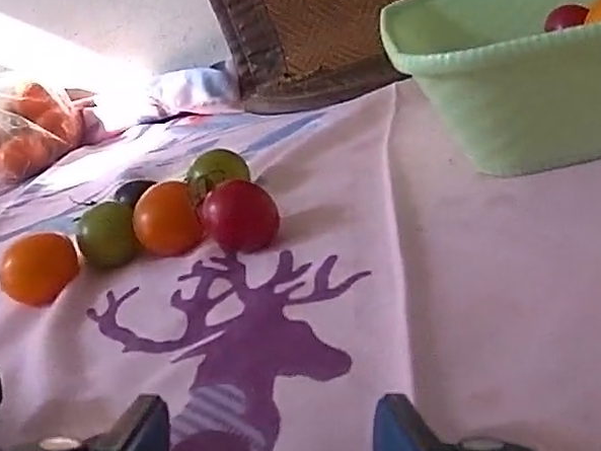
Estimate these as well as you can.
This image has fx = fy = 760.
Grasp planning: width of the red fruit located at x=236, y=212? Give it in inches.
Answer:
1.1
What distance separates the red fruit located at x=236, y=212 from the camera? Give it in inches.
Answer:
11.1
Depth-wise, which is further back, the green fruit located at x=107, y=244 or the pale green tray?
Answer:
green fruit
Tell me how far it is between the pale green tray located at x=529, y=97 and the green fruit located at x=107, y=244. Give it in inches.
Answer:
7.0
